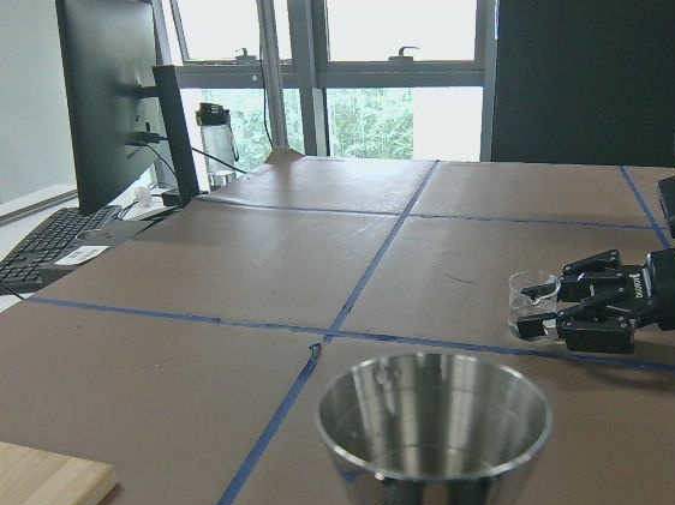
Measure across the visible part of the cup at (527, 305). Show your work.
True size ≈ 4.6 cm
Edges: (509, 305), (556, 305)
Apparent size = 556 - 509 = 47 px
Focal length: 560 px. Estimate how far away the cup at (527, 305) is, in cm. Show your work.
Distance = focal length · true size / apparent size = 560 · 4.6 / 47 = 54.8 cm
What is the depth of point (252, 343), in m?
0.585
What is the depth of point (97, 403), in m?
0.499
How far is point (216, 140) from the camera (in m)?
1.280
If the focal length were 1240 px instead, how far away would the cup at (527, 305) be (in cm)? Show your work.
Distance = focal length · true size / apparent size = 1240 · 4.6 / 47 = 121.4 cm
